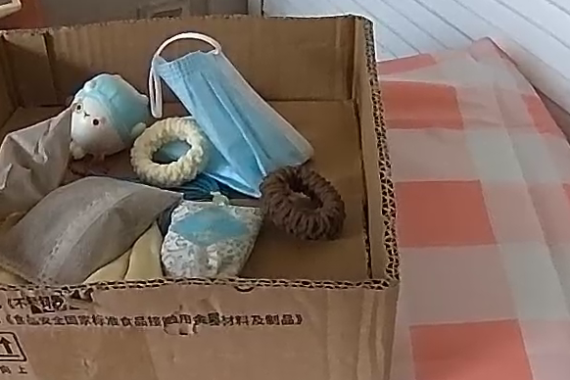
Can I get the width of the brown scrunchie at column 305, row 203?
Best guess: 40 mm.
Not the pixel distance, the real one: how far is the brown scrunchie at column 305, row 203 from the blue face mask at column 251, row 136?
Just about 50 mm.
